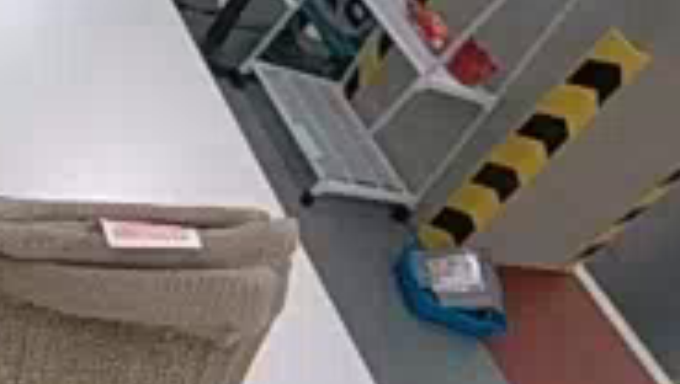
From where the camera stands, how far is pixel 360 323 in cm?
202.9

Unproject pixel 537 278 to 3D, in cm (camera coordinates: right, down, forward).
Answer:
(67.0, 30.4, 287.5)

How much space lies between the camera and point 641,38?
2.140m

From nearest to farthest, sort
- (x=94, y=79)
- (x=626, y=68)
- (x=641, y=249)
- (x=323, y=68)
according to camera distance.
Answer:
(x=94, y=79)
(x=626, y=68)
(x=323, y=68)
(x=641, y=249)

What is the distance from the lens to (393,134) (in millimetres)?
2590

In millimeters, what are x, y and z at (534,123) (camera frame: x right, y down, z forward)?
(520, -185, 2298)

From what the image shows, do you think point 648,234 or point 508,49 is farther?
point 648,234

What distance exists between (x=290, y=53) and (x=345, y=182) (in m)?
0.751

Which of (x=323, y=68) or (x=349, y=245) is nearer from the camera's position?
(x=349, y=245)

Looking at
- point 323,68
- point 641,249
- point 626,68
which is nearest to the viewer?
point 626,68

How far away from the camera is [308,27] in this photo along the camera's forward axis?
3100mm

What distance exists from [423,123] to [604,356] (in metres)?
1.004

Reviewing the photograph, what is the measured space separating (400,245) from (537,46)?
2.232 feet

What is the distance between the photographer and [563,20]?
225.4 cm

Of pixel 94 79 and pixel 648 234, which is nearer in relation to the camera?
pixel 94 79

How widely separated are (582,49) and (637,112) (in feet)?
0.922

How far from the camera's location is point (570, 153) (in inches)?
93.91

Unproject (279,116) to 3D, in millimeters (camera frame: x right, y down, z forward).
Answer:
(-200, -236, 2530)

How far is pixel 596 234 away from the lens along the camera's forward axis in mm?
2875

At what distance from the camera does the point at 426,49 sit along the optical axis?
2210 mm

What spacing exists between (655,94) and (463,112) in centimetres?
51.3

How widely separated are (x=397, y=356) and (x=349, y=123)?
86.8 centimetres

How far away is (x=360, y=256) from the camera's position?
225.3 centimetres
